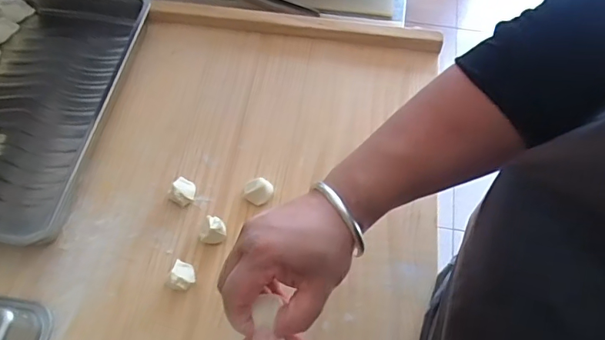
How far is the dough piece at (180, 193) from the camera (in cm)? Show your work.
Edge pixels: (171, 185), (194, 198)
Real size ~ 2.7 cm
Size in pixels = sqrt((194 - 171)**2 + (198 - 185)**2) = 26 px
Focal length ~ 460 px
Distance from the camera = focal length * real size / size in pixels = 460 * 2.7 / 26 = 47.8 cm
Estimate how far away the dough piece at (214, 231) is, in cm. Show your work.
Edge pixels: (212, 216), (212, 244)
Real size ~ 2.8 cm
Size in pixels = 244 - 216 = 28 px
Distance from the camera = focal length * real size / size in pixels = 460 * 2.8 / 28 = 46.0 cm
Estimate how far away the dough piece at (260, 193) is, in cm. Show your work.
Edge pixels: (243, 191), (274, 191)
Real size ~ 3.2 cm
Size in pixels = 274 - 243 = 31 px
Distance from the camera = focal length * real size / size in pixels = 460 * 3.2 / 31 = 47.5 cm
